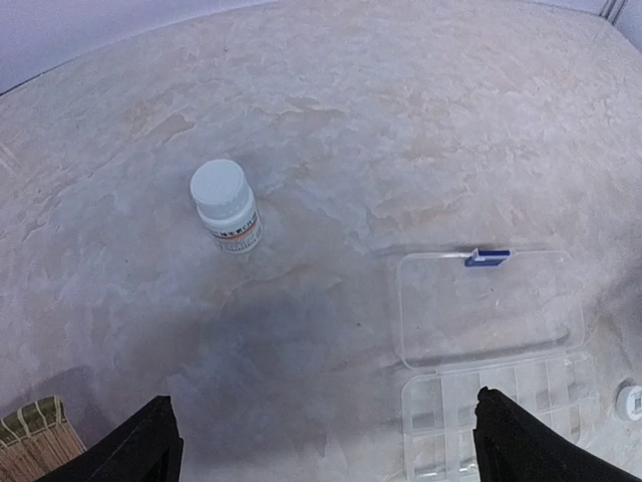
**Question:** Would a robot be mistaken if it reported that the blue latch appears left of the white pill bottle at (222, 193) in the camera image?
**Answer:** Yes

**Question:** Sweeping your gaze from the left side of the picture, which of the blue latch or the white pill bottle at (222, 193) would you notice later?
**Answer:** The blue latch

